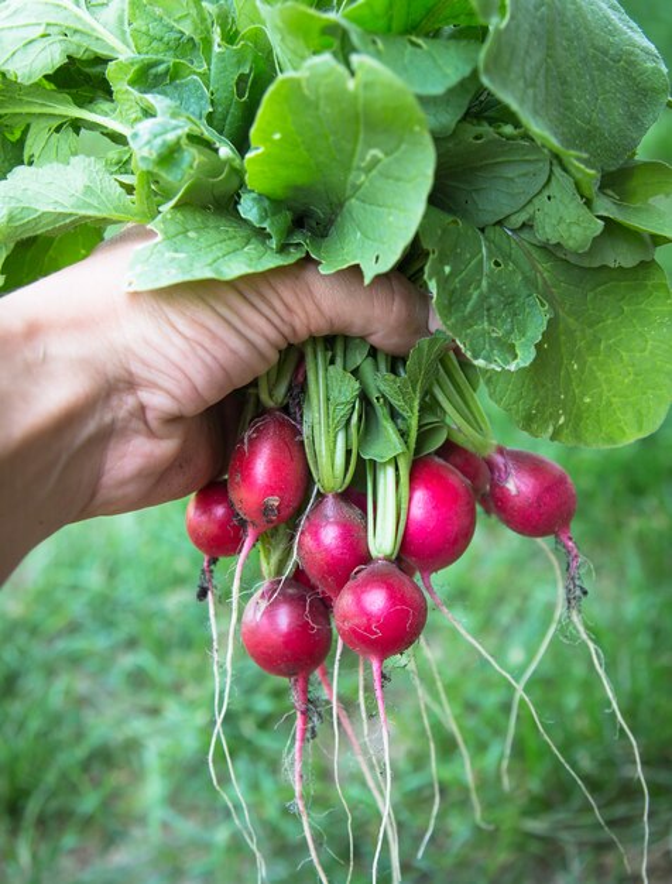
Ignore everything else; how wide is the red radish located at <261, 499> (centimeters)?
Maybe 3 centimeters.
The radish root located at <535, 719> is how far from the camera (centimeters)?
63 centimeters.
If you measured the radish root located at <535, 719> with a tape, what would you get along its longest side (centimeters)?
It's 14 centimeters long.
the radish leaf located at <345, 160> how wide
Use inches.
About 3 inches.
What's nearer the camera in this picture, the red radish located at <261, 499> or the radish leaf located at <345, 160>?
The radish leaf is closer.
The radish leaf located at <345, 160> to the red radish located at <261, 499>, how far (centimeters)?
Roughly 14 centimeters.
